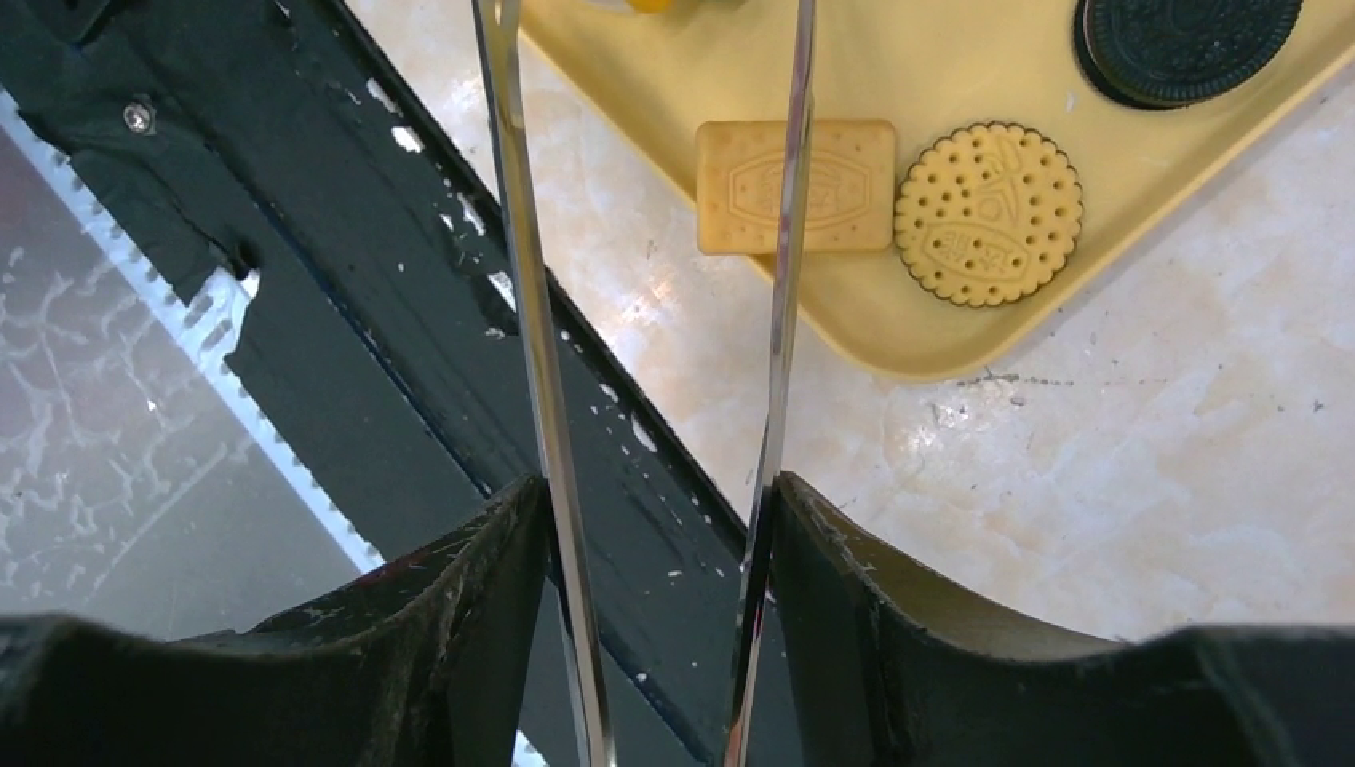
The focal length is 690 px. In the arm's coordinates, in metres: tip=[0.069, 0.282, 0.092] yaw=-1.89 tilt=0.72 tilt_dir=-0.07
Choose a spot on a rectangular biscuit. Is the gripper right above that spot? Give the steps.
Rectangular biscuit: at (740, 147)
Spot straight below the gripper: (715, 408)
Gap right in the picture: about 0.009 m
Gap up in the picture: about 0.078 m
Picture right, in the arm's axes = (cos(yaw), sin(yaw)) = (cos(-1.89), sin(-1.89)) = (-0.314, -0.949)
Picture up, in the arm's axes = (-sin(yaw), cos(yaw)) = (0.949, -0.314)
Move = gap right * picture right + gap up * picture up = 0.009 * (-0.314, -0.949) + 0.078 * (0.949, -0.314) = (0.071, -0.033) m
Goal = tip + move = (0.069, 0.282) + (0.071, -0.033) = (0.140, 0.249) m
Length of the move = sqrt(0.071^2 + (-0.033)^2) = 0.078 m
Lined up (within 0.02 m)? 0.078 >= 0.02, so no
